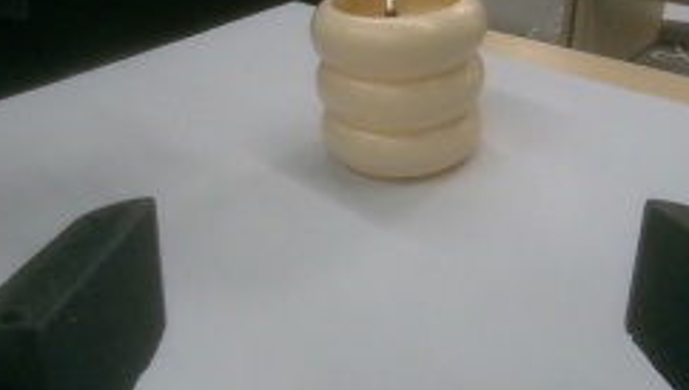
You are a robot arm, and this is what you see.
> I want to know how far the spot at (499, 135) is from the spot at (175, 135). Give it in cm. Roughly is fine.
23
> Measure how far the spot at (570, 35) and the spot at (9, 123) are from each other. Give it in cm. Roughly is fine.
176
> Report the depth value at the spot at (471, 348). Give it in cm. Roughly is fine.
27
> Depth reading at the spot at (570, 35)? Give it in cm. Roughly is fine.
189
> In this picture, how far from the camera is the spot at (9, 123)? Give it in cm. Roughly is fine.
49
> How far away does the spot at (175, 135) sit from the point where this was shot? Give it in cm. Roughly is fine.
45
